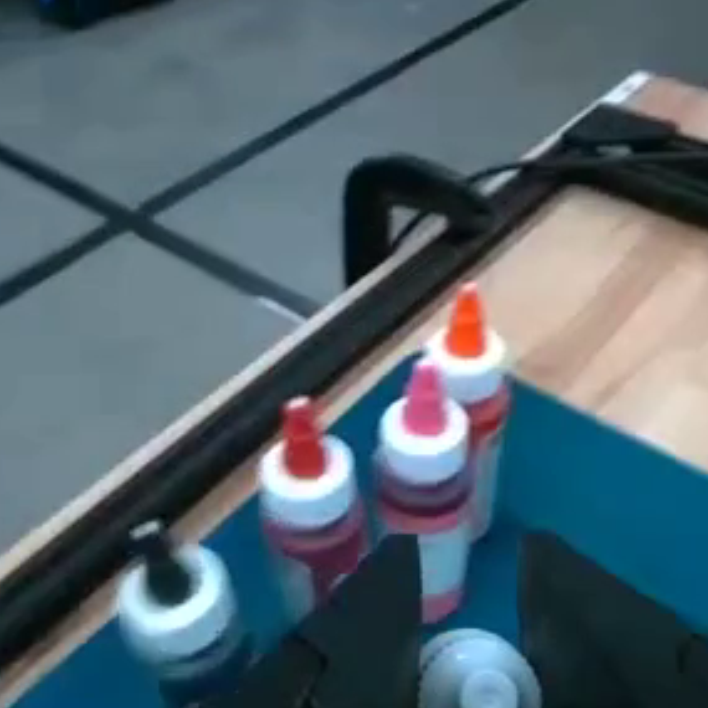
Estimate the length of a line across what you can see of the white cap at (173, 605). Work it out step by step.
Physical size ≈ 2.9 cm
Endpoints: (121, 622), (230, 588)
Size in pixels = √((230 − 121)² + (622 − 588)²) = 114 px
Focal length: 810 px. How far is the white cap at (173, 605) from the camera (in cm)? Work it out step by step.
Depth = focal length × physical size ÷ size in pixels = 810 × 2.9 ÷ 114 = 20.6 cm
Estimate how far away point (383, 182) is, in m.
0.484
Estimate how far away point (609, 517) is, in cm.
31.6
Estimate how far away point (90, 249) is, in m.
1.853
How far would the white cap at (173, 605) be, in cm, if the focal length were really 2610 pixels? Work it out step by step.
Depth = focal length × physical size ÷ size in pixels = 2610 × 2.9 ÷ 114 = 66.4 cm
